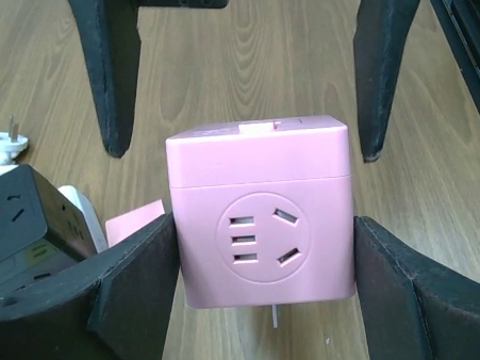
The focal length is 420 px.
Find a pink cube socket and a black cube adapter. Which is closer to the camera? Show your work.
Pink cube socket: at (261, 190), depth ~ 13.3 cm
Black cube adapter: at (12, 232), depth ~ 21.6 cm
Compare the depths: 13.3 < 21.6
Closer: pink cube socket
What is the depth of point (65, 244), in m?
0.228
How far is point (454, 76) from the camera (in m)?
0.353
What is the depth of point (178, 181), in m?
0.134
